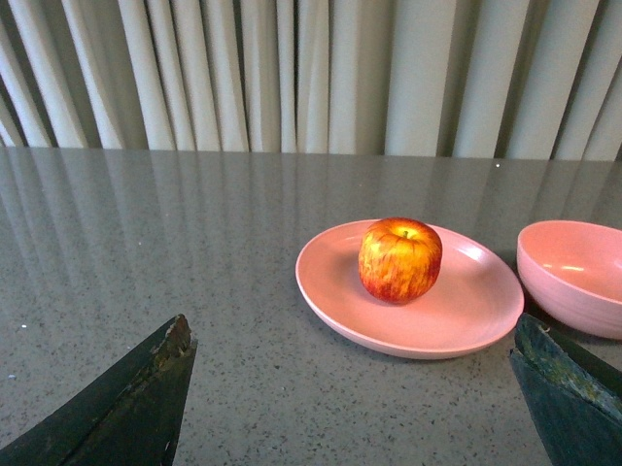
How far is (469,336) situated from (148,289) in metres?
0.284

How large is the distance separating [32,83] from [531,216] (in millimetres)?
858

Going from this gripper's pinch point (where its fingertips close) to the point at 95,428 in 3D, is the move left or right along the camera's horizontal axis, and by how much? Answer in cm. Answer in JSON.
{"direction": "left", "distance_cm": 4.4}

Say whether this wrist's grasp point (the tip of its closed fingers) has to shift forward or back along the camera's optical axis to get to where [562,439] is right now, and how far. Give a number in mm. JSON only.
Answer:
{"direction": "back", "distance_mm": 20}

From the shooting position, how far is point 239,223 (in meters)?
0.481

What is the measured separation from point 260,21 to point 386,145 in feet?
1.030

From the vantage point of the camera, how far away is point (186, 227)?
1.544ft

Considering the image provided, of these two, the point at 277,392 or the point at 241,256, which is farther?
the point at 241,256

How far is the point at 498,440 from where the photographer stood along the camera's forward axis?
0.771ft

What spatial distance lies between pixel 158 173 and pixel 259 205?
8.53 inches

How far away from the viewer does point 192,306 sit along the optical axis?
34.2cm

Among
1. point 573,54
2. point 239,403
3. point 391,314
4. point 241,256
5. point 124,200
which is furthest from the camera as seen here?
point 573,54

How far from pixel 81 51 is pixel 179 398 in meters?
0.748

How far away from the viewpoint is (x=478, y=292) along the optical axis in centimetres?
35.0

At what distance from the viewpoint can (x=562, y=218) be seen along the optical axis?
20.02 inches

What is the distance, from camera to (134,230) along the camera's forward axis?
46.1 cm

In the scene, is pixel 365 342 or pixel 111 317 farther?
pixel 111 317

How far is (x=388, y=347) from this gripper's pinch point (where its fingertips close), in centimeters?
18.0

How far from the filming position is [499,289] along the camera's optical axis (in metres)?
0.339

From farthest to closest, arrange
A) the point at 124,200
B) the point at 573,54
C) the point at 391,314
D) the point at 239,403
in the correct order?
the point at 573,54, the point at 124,200, the point at 391,314, the point at 239,403

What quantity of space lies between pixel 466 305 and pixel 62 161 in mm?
699

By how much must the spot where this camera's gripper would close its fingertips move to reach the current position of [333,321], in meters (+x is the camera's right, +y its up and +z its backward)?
(0.008, -0.040, -0.185)

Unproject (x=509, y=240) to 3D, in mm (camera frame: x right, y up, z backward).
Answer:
(236, -2, -457)

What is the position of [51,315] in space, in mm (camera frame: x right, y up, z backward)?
(-221, -66, -328)

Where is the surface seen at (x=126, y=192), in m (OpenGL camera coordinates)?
(-0.268, 0.067, -0.562)

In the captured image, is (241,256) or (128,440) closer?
(128,440)

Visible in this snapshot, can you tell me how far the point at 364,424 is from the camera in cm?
24.3
